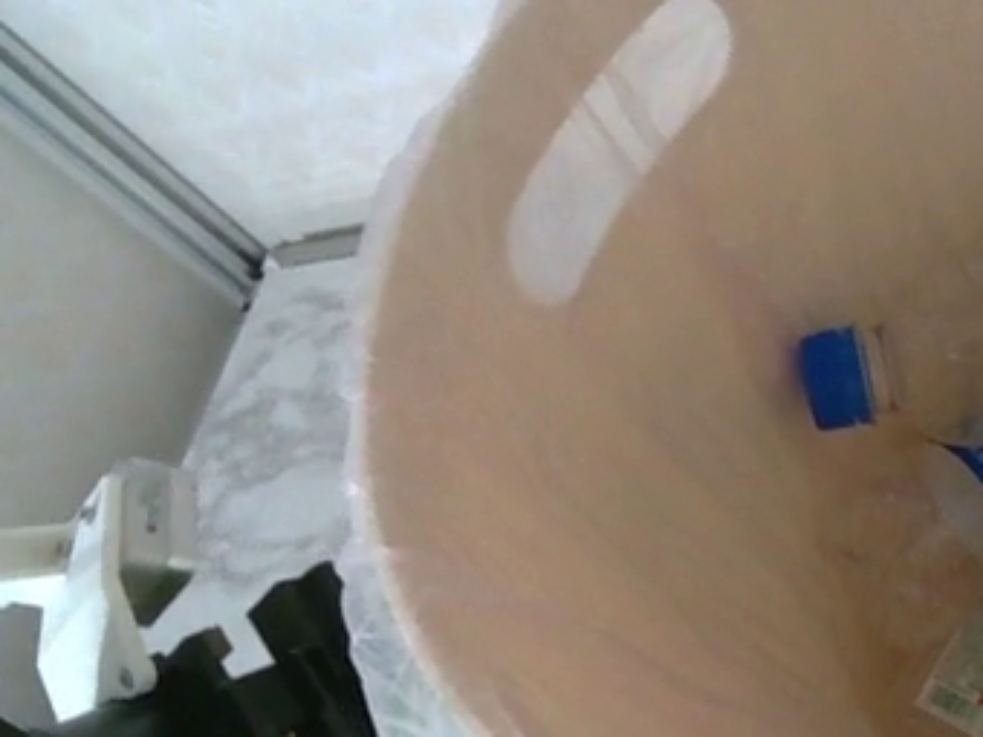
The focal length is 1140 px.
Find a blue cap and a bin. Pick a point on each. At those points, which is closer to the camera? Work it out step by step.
Blue cap: at (834, 371), depth ≈ 33.8 cm
Bin: at (860, 33), depth ≈ 29.7 cm
Depths: 29.7 < 33.8
Answer: bin
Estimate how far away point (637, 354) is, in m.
0.299
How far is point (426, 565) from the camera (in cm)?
19.6
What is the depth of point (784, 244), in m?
0.328
